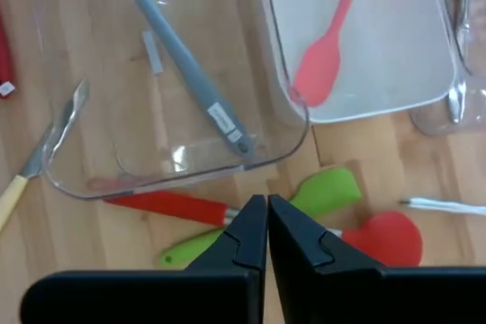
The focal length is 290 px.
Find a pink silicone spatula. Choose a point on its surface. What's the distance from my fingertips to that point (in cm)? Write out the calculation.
Where the fingertips would meet: pixel (272, 209), depth ≈ 10.9 cm
Pink silicone spatula: pixel (319, 70), depth ≈ 29.0 cm
Ahead = object depth - fingertip depth = 29.0 - 10.9 = 18.1 cm
Right of the fingertips ≈ 6.4 cm
Down from the fingertips ≈ -10.7 cm
Distance = √(ahead² + right² + down²) = √(18.1² + 6.4² + (-10.7)²) = 22.0 cm
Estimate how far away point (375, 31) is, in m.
0.311
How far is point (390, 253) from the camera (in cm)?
27.3
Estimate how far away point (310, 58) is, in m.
0.287
